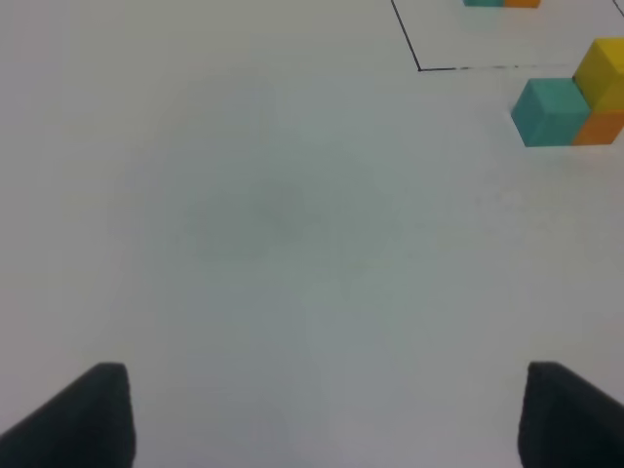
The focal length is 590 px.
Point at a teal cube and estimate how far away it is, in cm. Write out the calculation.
Pixel: (551, 111)
Edges: (512, 112), (590, 112)
Apparent size = 590 - 512 = 78 px
Physical size ≈ 6.2 cm
Distance from the camera = focal length · physical size / apparent size = 590 · 6.2 / 78 = 46.9 cm
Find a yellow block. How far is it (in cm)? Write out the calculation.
Pixel: (599, 77)
Edges: (599, 38), (599, 110)
Apparent size = 110 - 38 = 72 px
Physical size ≈ 5.5 cm
Distance from the camera = focal length · physical size / apparent size = 590 · 5.5 / 72 = 45.1 cm
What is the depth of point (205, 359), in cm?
35.7
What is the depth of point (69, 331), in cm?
35.8
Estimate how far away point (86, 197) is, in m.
0.417
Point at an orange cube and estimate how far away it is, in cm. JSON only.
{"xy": [601, 129], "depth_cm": 49.2}
